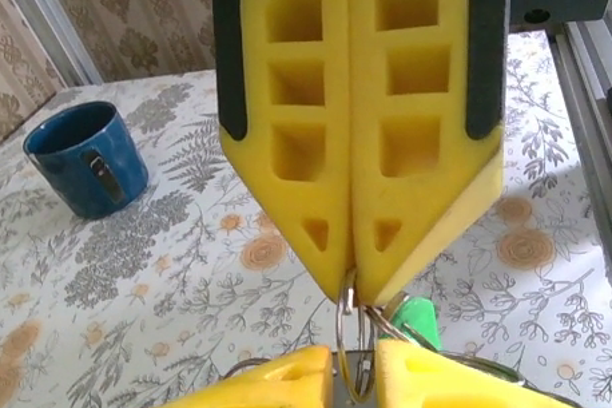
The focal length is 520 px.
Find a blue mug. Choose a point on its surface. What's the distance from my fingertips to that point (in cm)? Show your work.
Where the fingertips would meet: pixel (353, 368), depth ~ 9.4 cm
Blue mug: pixel (86, 153), depth ~ 45.9 cm
Ahead = object depth - fingertip depth = 45.9 - 9.4 = 36.5 cm
Right of the fingertips ~ -23.0 cm
Down from the fingertips ~ -5.6 cm
Distance = sqrt(ahead**2 + right**2 + down**2) = sqrt(36.5**2 + (-23.0)**2 + (-5.6)**2) = 43.5 cm
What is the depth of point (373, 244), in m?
0.09
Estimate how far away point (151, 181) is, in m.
0.55
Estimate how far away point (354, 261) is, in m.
0.09
